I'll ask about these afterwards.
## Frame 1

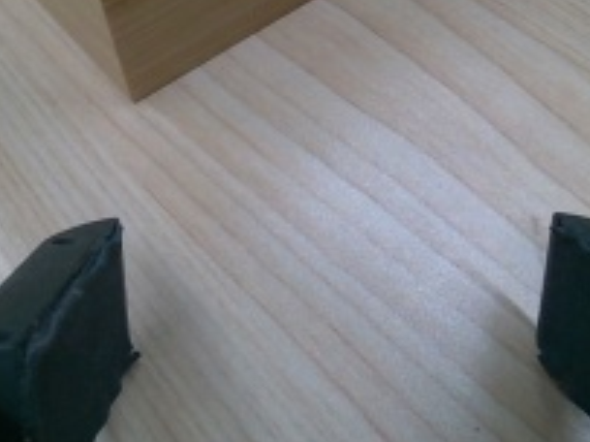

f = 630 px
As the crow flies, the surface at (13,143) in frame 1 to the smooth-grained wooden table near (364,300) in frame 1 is 3 in.
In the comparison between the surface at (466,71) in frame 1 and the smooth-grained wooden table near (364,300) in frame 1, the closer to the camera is the smooth-grained wooden table near (364,300) in frame 1.
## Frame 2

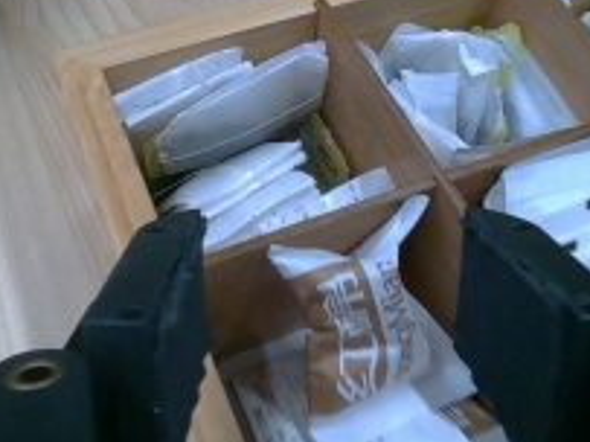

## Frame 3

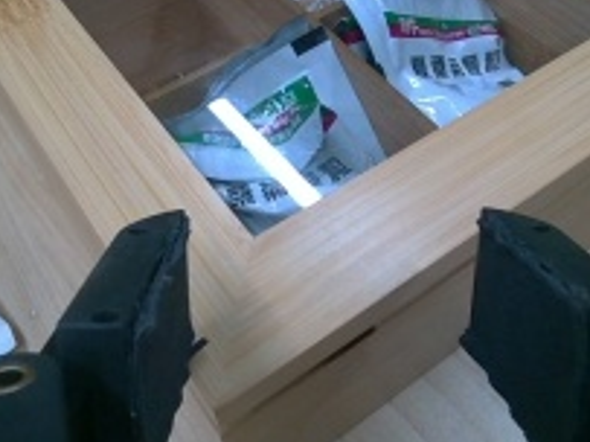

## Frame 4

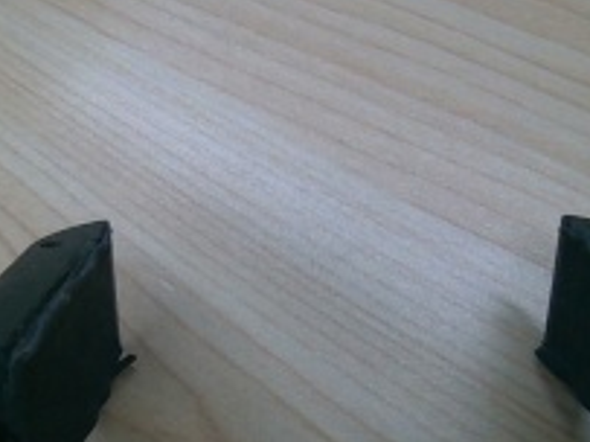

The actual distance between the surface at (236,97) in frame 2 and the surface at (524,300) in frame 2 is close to 5 in.
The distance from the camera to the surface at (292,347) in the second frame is 8 in.
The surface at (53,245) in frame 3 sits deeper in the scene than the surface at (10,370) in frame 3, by 6 in.
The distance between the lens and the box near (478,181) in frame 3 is 5 in.
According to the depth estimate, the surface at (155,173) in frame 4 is 5 in from the camera.
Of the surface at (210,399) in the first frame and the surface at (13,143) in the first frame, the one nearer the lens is the surface at (210,399) in the first frame.
